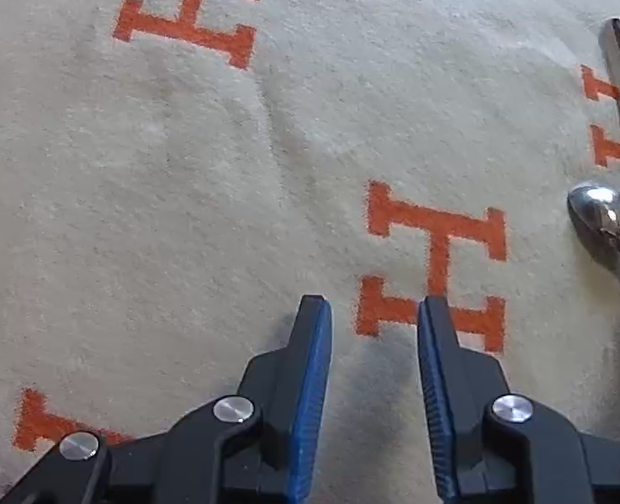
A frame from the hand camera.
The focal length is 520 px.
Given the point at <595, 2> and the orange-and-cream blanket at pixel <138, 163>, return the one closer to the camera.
The orange-and-cream blanket at pixel <138, 163>.
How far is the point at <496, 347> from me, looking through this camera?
0.146 m.
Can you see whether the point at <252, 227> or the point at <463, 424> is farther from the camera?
The point at <252, 227>.
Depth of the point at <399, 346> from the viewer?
0.141 m.
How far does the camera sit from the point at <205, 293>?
0.135 m.
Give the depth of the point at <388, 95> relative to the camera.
0.158 m.
